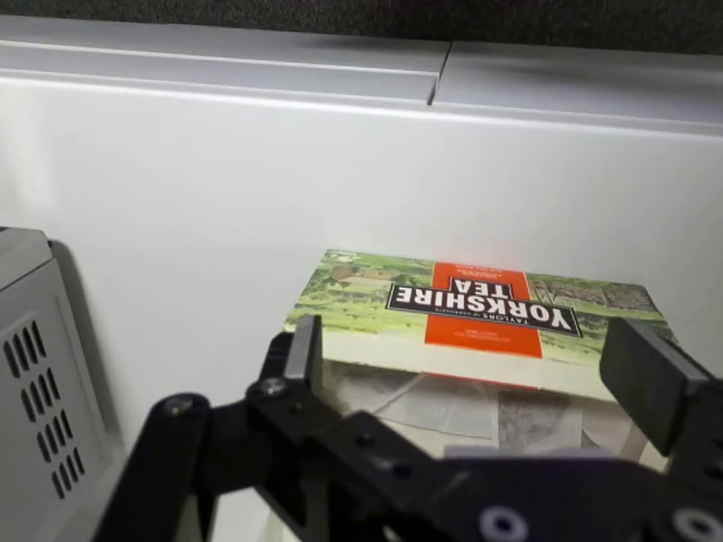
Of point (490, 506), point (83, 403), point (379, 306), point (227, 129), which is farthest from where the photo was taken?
point (83, 403)

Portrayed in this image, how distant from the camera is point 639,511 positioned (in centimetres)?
8.7

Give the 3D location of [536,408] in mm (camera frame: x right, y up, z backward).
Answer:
(121, -95, -381)

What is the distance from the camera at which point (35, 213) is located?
1.613 ft

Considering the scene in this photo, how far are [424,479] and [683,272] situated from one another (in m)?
0.39

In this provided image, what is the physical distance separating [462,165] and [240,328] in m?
0.25

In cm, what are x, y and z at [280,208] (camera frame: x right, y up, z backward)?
(-6.4, 5.0, -43.9)

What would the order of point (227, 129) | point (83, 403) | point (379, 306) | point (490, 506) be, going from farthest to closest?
point (83, 403) → point (227, 129) → point (379, 306) → point (490, 506)

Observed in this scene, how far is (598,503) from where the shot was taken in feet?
0.29

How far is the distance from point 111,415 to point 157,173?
0.976 feet

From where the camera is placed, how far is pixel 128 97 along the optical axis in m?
0.42

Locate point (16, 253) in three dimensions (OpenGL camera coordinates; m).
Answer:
(-0.285, 0.015, -0.459)

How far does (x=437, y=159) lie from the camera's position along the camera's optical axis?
0.40 m

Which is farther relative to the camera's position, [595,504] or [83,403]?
[83,403]

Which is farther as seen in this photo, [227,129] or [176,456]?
[227,129]

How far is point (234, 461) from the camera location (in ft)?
0.37

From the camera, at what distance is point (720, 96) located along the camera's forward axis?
433 mm

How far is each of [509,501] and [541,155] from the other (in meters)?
0.34

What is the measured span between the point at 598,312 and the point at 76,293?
457 mm

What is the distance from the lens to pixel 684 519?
7.6cm

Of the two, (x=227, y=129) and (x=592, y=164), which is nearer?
(x=592, y=164)

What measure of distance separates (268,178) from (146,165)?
102 millimetres

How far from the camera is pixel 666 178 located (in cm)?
37.2
